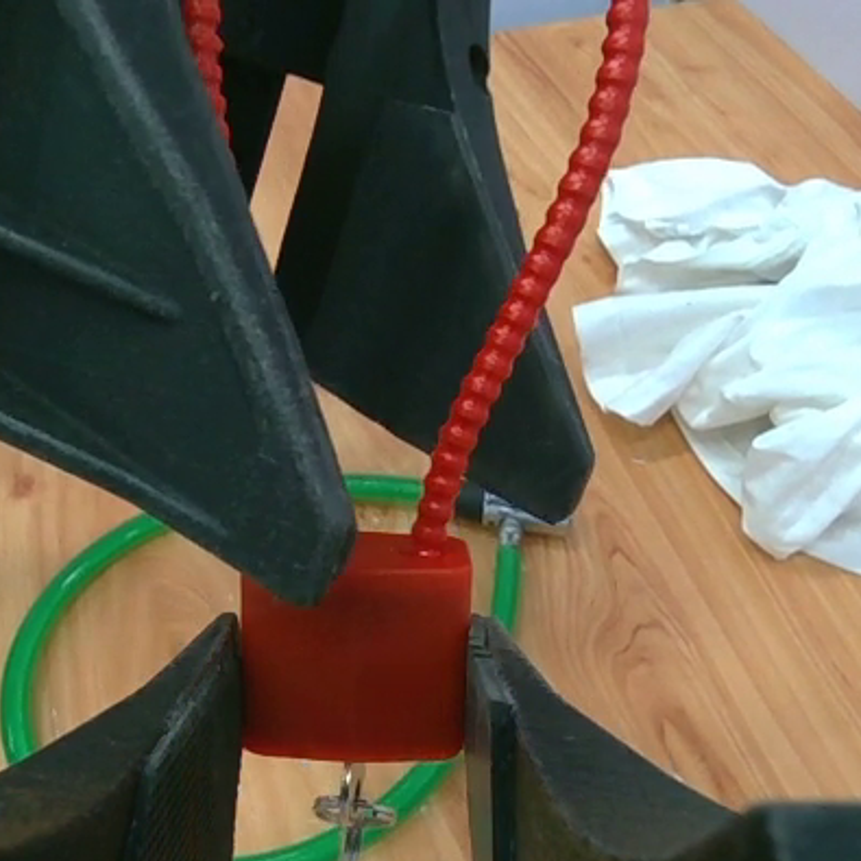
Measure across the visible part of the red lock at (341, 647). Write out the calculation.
Physical span: about 3.1 cm
Endpoints: (243, 647), (465, 647)
Span in the image = 465 - 243 = 222 px
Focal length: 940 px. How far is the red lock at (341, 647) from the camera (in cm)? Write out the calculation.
Depth = focal length * physical span / span in the image = 940 * 3.1 / 222 = 13.1 cm
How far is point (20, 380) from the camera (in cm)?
12.6
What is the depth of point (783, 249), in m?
0.458
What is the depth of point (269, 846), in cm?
35.5
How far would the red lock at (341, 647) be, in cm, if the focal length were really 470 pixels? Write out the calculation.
Depth = focal length * physical span / span in the image = 470 * 3.1 / 222 = 6.6 cm
